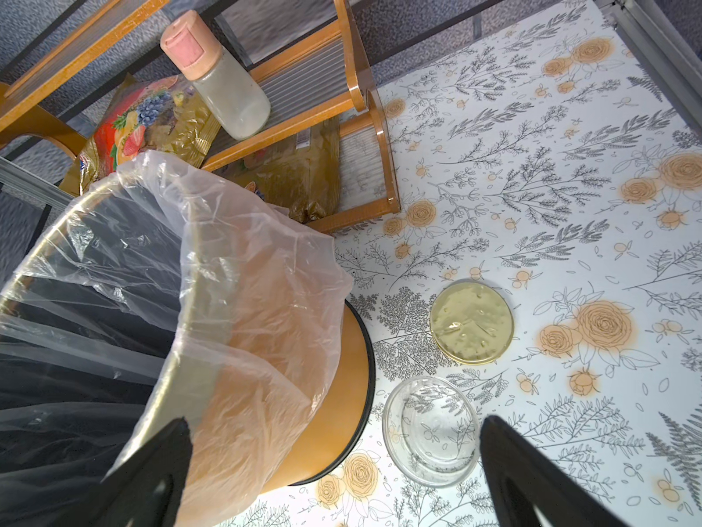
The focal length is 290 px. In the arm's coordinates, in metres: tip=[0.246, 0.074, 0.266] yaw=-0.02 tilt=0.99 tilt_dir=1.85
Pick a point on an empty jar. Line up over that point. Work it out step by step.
Empty jar: at (431, 434)
Going straight down, the gripper lands at: (437, 428)
Offset right in the picture ~ -0.007 m
Offset up in the picture ~ -0.004 m
Picture right, in the arm's axes = (cos(yaw), sin(yaw)) = (cos(-0.02), sin(-0.02)) = (1.000, -0.020)
Picture up, in the arm's axes = (-sin(yaw), cos(yaw)) = (0.020, 1.000)
Move = offset right * picture right + offset up * picture up = -0.007 * (1.000, -0.020) + (-0.004) * (0.020, 1.000) = (-0.007, -0.004) m
New position = tip + move = (0.246, 0.074) + (-0.007, -0.004) = (0.239, 0.070) m
Length of the move = sqrt((-0.007)**2 + (-0.004)**2) = 0.008 m
Lined up to begin with (within 0.02 m)? 0.008 < 0.02, so yes
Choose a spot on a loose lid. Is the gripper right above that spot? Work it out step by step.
Loose lid: at (470, 322)
Going straight down, the gripper lands at: (437, 428)
Offset right in the picture ~ 0.050 m
Offset up in the picture ~ 0.097 m
Picture right, in the arm's axes = (cos(yaw), sin(yaw)) = (cos(-0.02), sin(-0.02)) = (1.000, -0.020)
Picture up, in the arm's axes = (-sin(yaw), cos(yaw)) = (0.020, 1.000)
Move = offset right * picture right + offset up * picture up = 0.050 * (1.000, -0.020) + 0.097 * (0.020, 1.000) = (0.052, 0.096) m
New position = tip + move = (0.246, 0.074) + (0.052, 0.096) = (0.298, 0.170) m
Length of the move = sqrt(0.052**2 + 0.096**2) = 0.109 m
Lined up (within 0.02 m)? 0.109 >= 0.02, so no
